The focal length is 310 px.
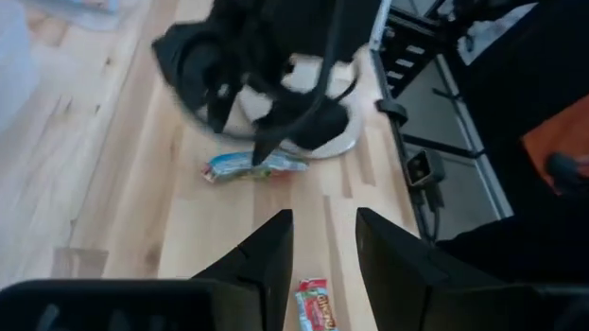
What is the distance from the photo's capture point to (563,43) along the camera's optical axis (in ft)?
5.783

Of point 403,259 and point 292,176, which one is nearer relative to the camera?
point 403,259

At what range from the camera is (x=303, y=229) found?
358mm

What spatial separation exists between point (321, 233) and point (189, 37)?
251mm

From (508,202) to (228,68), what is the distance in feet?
7.261

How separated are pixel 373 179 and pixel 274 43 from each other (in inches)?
10.72

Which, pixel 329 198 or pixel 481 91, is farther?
pixel 481 91

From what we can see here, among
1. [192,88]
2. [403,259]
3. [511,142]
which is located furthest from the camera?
[511,142]

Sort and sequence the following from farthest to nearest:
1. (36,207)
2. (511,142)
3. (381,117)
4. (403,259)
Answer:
(511,142)
(381,117)
(36,207)
(403,259)

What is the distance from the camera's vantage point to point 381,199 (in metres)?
0.428

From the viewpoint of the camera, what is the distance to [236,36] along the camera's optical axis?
8.80 inches

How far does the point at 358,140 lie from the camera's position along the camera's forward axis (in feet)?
1.561

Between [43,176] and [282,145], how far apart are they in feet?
0.816

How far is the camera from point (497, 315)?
40 millimetres

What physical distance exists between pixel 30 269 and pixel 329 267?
0.897ft

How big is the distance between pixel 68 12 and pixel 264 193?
0.345 meters

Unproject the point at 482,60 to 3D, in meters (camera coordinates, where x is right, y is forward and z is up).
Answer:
(1.437, 2.305, 0.797)

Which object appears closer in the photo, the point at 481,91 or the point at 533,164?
the point at 533,164

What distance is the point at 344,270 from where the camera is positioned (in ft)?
1.148

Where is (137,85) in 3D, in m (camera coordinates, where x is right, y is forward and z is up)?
(-0.192, 0.378, 0.098)

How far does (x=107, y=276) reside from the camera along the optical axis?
264mm

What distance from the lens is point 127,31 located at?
41.8 centimetres

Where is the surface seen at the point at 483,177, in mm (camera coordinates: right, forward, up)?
(1306, 2076, -82)
